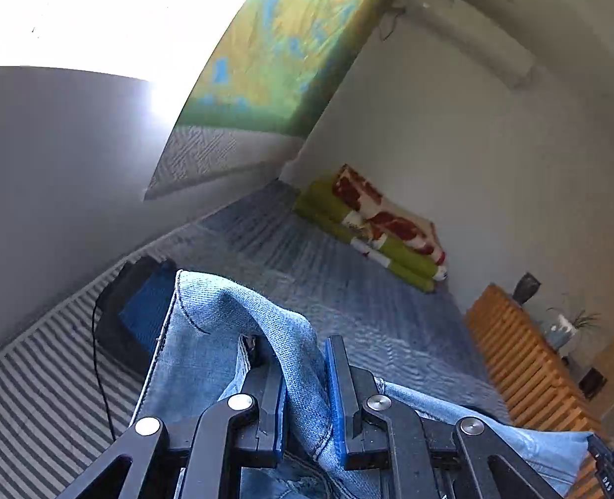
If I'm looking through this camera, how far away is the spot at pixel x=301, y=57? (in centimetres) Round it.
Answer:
86 cm
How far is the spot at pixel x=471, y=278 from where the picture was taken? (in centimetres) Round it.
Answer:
188 cm
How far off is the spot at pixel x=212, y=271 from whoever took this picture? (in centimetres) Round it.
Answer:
77 cm
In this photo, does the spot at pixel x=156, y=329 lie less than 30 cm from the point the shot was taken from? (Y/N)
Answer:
N
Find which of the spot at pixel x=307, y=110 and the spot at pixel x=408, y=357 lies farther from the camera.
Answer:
the spot at pixel x=307, y=110
